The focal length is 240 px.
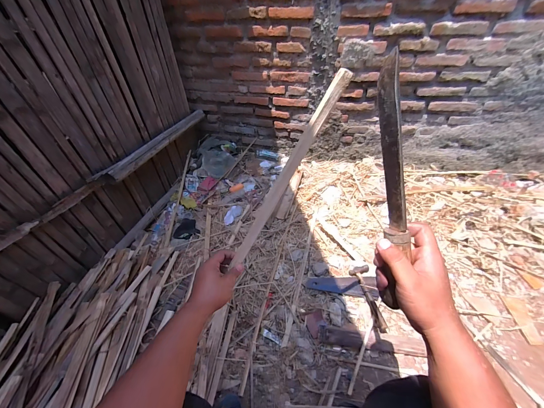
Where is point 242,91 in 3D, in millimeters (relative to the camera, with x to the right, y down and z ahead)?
(-170, -647, 1379)

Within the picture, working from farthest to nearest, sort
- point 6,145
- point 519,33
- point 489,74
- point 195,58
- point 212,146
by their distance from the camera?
1. point 212,146
2. point 195,58
3. point 489,74
4. point 519,33
5. point 6,145

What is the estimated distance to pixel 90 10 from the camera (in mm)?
825

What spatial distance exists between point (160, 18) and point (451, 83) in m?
1.40

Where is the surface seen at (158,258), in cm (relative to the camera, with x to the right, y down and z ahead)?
(-46.5, 22.2, 98.4)

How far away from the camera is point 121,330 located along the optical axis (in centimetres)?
76.2

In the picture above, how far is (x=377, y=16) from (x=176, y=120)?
108.7 cm

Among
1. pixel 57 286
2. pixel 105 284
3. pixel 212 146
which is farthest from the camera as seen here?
pixel 212 146

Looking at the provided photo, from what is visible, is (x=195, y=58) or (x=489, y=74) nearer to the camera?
(x=489, y=74)

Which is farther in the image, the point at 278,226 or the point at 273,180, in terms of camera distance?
the point at 273,180

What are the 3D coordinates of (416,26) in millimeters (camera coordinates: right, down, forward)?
(633, -778, 1049)

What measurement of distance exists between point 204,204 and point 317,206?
1.871 feet

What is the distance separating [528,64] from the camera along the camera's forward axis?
105.8 centimetres

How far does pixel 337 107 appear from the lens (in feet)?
4.25

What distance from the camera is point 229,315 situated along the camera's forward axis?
839mm

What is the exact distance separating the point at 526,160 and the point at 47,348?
2.19 meters

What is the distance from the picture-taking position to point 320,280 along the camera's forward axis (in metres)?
0.91

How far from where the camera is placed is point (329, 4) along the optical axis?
3.419 feet

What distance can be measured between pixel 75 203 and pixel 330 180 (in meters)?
1.13

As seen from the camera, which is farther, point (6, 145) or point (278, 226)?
point (278, 226)

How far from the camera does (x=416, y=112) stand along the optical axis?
125.8 cm

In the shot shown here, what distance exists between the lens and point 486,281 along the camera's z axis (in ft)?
2.92

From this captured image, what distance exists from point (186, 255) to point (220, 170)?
1.936ft
